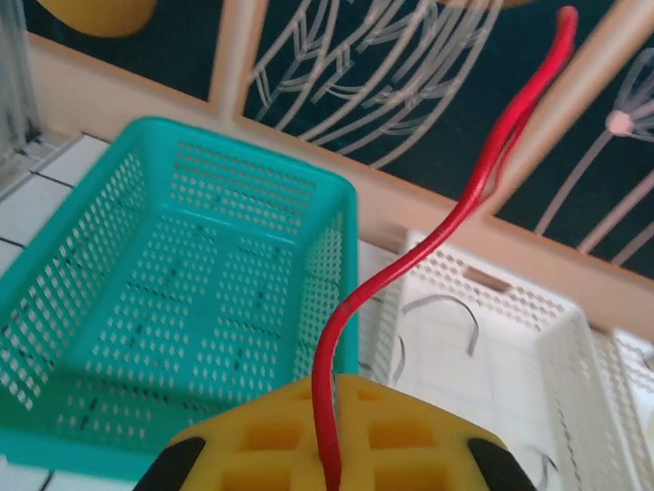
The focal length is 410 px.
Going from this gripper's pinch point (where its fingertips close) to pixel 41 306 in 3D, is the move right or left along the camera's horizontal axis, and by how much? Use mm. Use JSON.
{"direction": "left", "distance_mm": 217}

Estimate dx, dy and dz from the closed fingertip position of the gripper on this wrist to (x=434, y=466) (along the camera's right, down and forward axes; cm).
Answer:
(1.5, -0.2, -3.5)

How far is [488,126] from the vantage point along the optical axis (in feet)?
1.51

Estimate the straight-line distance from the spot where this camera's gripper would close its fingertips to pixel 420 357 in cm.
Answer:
41.3

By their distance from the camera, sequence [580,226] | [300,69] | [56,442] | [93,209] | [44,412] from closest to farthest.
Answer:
[56,442], [44,412], [93,209], [300,69], [580,226]

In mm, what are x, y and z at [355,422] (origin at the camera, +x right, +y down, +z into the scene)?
(5, 30, 69)

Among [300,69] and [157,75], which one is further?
[157,75]

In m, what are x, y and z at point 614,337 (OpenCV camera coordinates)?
(0.371, 0.114, 0.512)

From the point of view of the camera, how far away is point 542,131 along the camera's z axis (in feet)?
1.49

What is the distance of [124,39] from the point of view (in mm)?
453

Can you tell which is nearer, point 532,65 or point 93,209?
point 93,209

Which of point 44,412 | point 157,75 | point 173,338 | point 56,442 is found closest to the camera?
point 56,442

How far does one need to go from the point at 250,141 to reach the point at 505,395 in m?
0.44

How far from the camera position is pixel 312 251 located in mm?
500

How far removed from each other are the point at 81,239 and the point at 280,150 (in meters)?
0.26

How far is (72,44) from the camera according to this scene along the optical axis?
46.5 cm

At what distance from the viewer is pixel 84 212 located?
34.5 centimetres

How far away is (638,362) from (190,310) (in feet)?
1.89

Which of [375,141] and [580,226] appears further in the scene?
[580,226]

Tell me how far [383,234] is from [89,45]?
435mm

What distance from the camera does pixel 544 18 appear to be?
382mm

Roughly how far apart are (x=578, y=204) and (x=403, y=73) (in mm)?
283

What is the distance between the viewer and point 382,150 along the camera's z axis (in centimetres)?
50.0

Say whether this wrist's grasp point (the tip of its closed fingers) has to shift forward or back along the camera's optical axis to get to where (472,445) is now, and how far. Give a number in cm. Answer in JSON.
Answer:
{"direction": "back", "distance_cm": 3.1}

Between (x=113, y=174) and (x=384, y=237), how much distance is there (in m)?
0.36

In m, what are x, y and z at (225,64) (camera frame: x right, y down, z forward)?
(-0.113, -0.207, 0.456)

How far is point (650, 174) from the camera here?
47.0 cm
